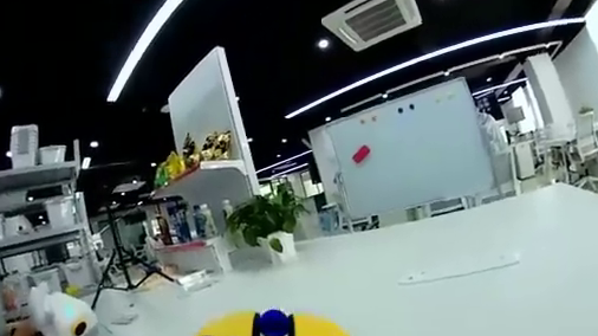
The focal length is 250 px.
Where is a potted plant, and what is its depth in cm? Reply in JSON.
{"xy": [266, 219], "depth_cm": 98.5}
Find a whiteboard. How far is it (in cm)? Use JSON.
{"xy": [428, 156], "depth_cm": 112.4}
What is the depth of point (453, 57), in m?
3.229
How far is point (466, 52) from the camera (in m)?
3.025
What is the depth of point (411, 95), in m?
1.118
